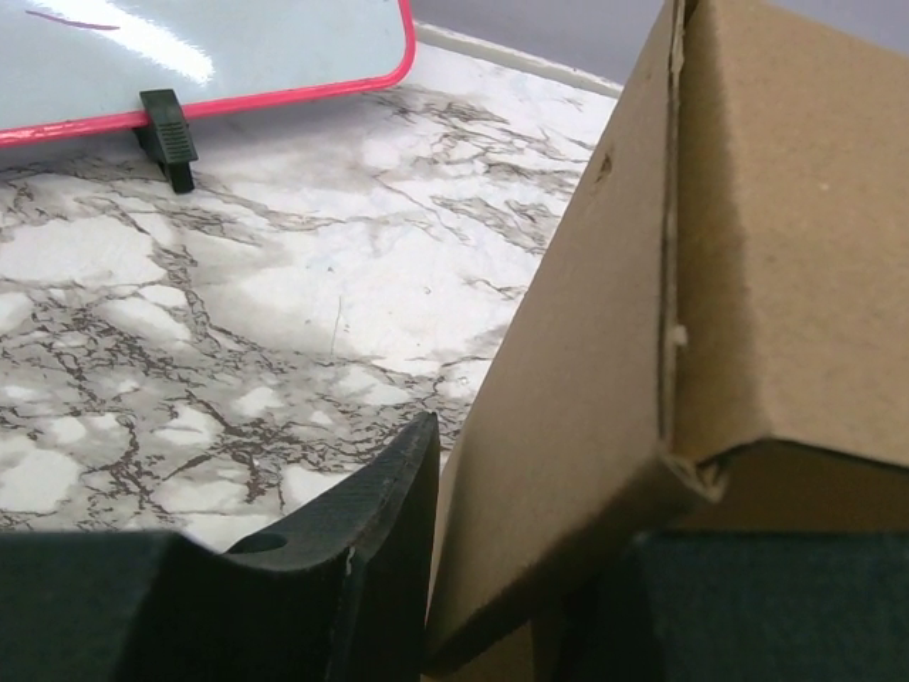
**Question:** If the gripper were moved 10cm forward, would its fingertips pass beyond the whiteboard at (27, 70)? Write 1 for yes and 0 for no.
**Answer:** 0

**Question:** To end up at the whiteboard at (27, 70), should the cardboard at (801, 358) be nudged left or right?
**Answer:** left

**Question:** Taking the whiteboard at (27, 70) as the fixed target, in which direction, right or left, must the black clip travel within the frame?
**Answer:** left

**Question:** With the cardboard at (801, 358) as the reference, is the whiteboard at (27, 70) down or up on screen?
**Answer:** up

**Question:** The whiteboard at (27, 70) is fixed. To meet it, should the cardboard at (801, 358) go farther from the camera or closer to the camera? Reply with one of those two words.
**Answer:** farther

